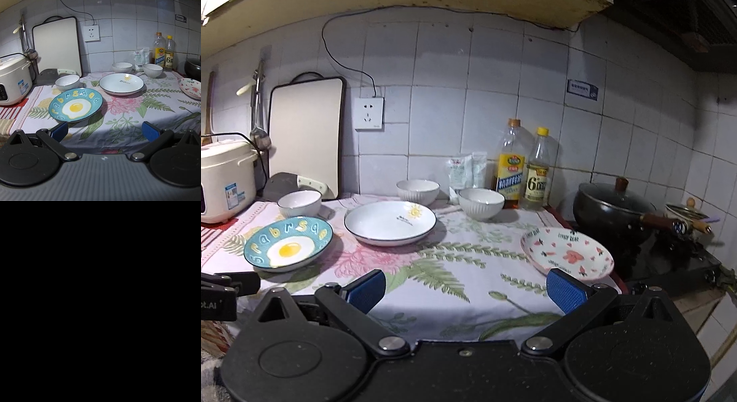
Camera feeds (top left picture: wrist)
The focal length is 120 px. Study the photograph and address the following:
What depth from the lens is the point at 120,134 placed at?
0.35m

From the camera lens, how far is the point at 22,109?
439 millimetres

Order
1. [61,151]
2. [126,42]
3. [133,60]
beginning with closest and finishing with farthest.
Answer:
[61,151]
[126,42]
[133,60]

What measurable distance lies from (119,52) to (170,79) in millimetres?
345

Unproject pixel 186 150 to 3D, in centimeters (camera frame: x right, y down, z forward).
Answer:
(5.4, 3.3, 5.4)

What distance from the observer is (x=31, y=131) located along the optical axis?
335 millimetres

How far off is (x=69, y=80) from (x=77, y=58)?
14.4cm

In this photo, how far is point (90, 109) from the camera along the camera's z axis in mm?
403

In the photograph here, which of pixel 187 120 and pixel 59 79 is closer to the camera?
pixel 187 120

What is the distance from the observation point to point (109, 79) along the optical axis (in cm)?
56.3

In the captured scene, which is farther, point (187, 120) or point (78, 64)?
point (78, 64)

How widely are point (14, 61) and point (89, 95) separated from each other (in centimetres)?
42.7

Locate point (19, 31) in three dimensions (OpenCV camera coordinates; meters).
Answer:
(-0.495, -0.407, 0.468)

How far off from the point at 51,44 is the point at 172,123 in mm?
696

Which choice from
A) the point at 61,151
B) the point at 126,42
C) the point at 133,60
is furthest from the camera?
the point at 133,60

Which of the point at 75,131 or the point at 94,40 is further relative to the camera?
the point at 94,40

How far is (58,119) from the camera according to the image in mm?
341

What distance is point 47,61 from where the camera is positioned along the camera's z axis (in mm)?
589

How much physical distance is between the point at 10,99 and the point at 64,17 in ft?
1.66

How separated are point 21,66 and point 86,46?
38.1cm

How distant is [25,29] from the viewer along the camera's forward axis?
1.586 ft

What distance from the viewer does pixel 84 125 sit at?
350mm

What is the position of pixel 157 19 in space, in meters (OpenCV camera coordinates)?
(0.356, -0.505, 0.528)
